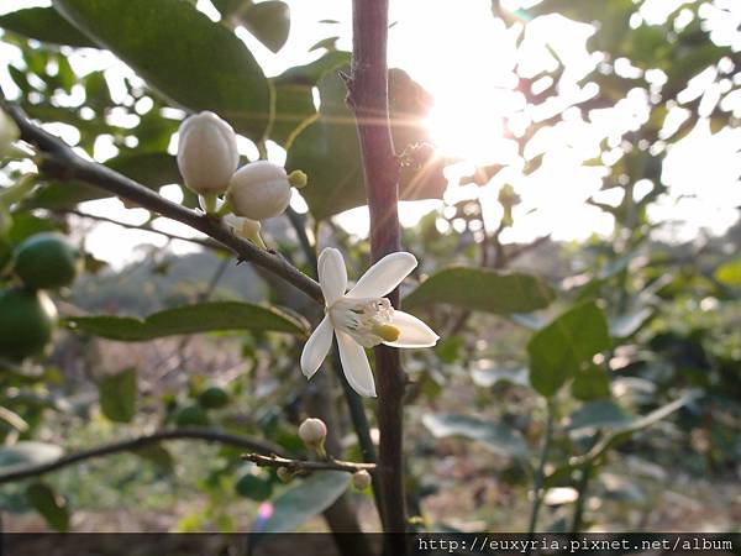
Let me know the depth of the white lemon flower.
[A] 208 mm [B] 96 mm
[A]
please estimate depth for the green leaf @ [192, 321]
[A] 236 mm [B] 125 mm [C] 66 mm [D] 448 mm
[A]
What depth does the camera see the brown twig @ [306, 463] at?
[A] 203 mm [B] 110 mm
[A]
From where this photo was taken, how far away is the pale flower bud on stem @ [208, 156]?
[A] 525 mm [B] 905 mm [C] 305 mm [D] 177 mm
[D]
Let me check the distance from the pale flower bud on stem @ [208, 156] to the brown twig @ [306, 463].
[A] 43 mm [B] 70 mm
[B]
Distance of the surface at [350, 332] from the lens?
[A] 88 mm [B] 135 mm [C] 208 mm [D] 57 mm
[C]
Work out which of the surface at [22, 286] and the surface at [451, 283] is closer to the camera.
[A] the surface at [451, 283] [B] the surface at [22, 286]
[A]
